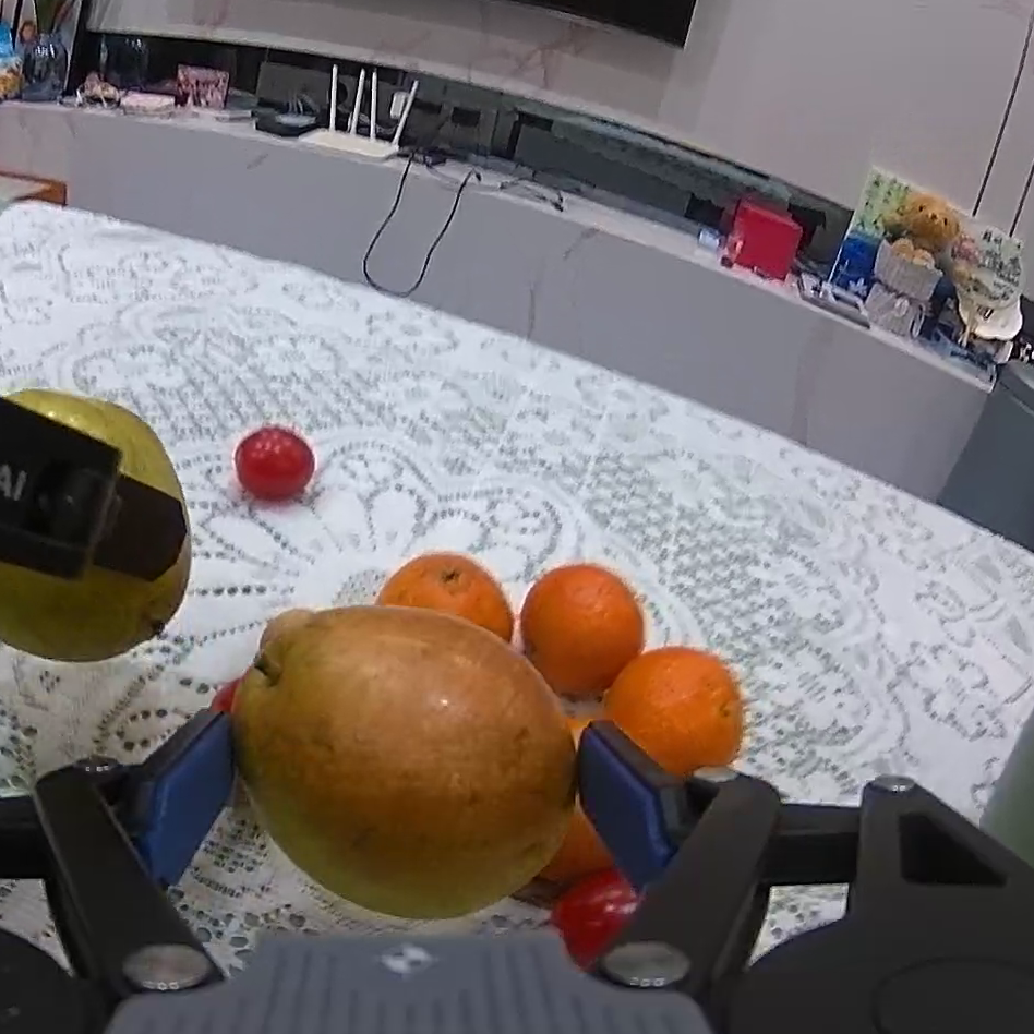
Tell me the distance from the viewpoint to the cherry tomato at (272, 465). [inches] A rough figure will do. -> 13 in
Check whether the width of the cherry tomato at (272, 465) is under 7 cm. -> yes
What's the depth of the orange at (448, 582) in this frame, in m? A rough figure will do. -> 0.26 m
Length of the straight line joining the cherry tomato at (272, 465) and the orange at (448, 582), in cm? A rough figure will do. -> 11 cm
